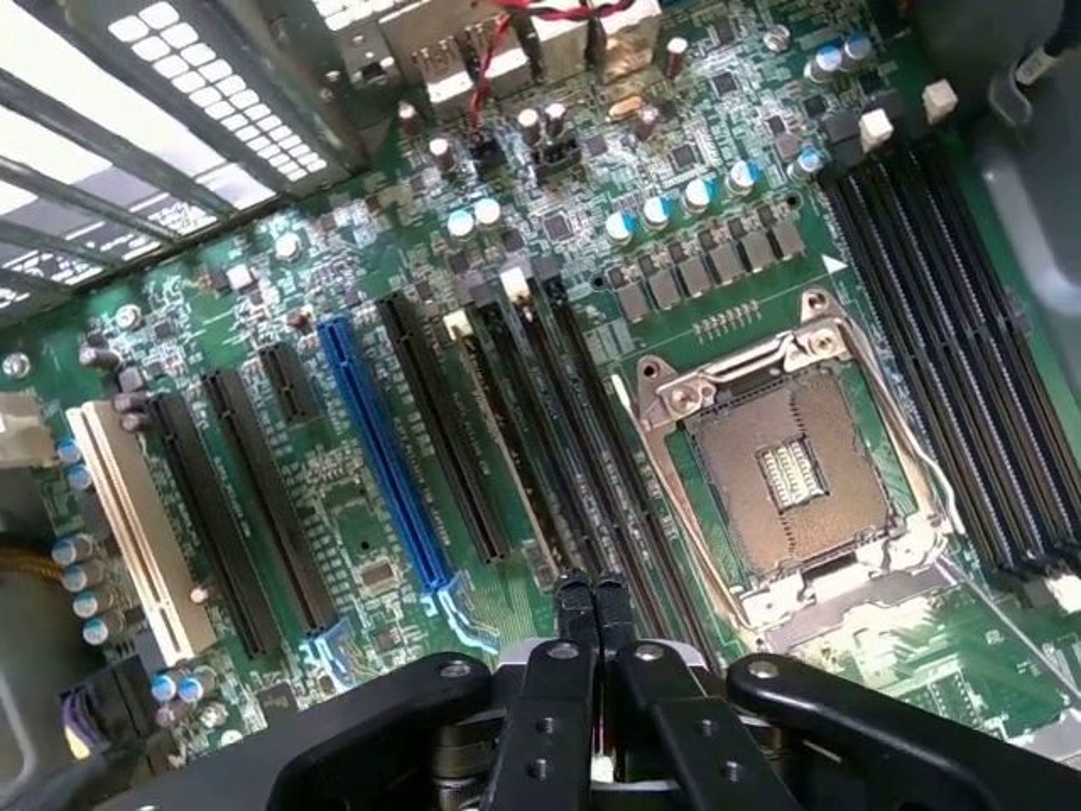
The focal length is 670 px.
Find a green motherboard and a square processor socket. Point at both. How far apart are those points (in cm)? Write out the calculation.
Green motherboard: at (955, 646), depth ≈ 20.8 cm
Square processor socket: at (782, 457), depth ≈ 21.0 cm
Difference in the image plane ≈ 8.1 cm
Depth difference = 21.0 - 20.8 = 0.2 cm
Distance = √(difference in the image plane² + depth difference²) = √(8.1² + 0.2²) = 8.1 cm
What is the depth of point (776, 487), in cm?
21.0
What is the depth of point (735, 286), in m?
0.211
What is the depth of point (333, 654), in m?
0.203
